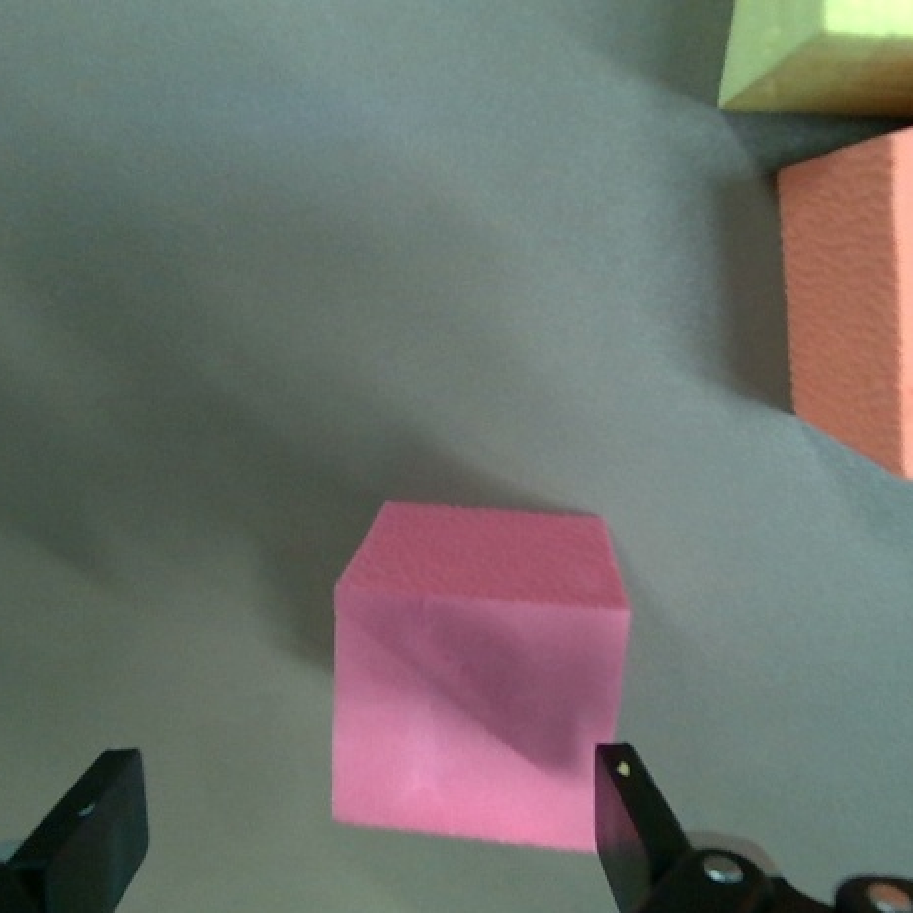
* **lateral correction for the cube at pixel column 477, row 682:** right
